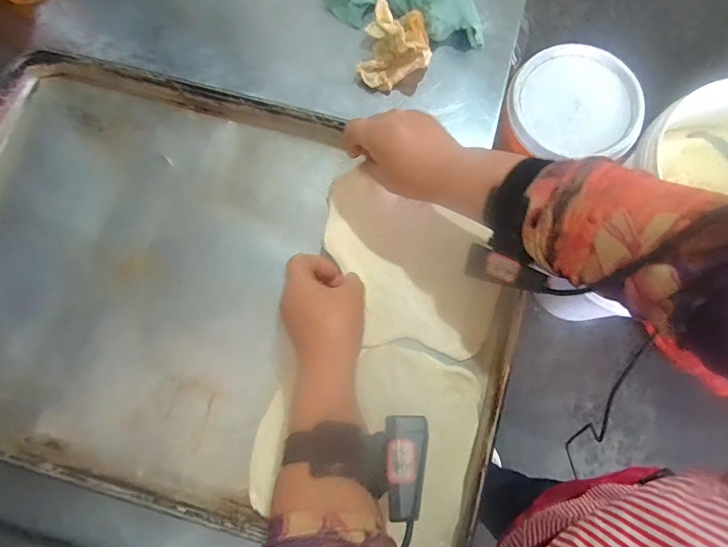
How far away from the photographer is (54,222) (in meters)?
0.49

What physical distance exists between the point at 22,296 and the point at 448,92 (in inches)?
20.39

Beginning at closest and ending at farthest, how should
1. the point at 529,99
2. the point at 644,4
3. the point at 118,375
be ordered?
the point at 118,375 → the point at 529,99 → the point at 644,4

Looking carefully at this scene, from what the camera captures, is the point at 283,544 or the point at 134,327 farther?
the point at 134,327

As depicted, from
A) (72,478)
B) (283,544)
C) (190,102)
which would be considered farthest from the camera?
(190,102)

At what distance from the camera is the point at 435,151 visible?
367mm

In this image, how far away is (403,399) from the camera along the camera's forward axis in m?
0.42

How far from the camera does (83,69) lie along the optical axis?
1.730 ft

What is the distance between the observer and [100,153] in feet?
1.66

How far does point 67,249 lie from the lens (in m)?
0.48

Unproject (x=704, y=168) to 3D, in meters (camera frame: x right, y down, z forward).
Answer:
(0.563, -0.174, 0.671)

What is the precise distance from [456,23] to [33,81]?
0.49m

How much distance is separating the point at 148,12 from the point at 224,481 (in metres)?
0.60

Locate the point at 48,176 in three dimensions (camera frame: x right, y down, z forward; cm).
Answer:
(-34.2, -10.6, 50.2)

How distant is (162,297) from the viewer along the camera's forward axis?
46.4cm

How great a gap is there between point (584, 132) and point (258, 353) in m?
0.96

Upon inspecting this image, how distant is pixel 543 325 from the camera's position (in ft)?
3.85

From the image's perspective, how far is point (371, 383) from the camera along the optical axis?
0.42m

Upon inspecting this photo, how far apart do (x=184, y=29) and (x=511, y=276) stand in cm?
53.0

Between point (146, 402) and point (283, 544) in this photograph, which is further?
point (146, 402)

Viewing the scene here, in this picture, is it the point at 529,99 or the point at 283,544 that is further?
the point at 529,99

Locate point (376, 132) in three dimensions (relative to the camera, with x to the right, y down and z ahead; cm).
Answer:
(1.2, -12.5, 38.4)

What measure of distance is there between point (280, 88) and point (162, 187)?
19.1cm
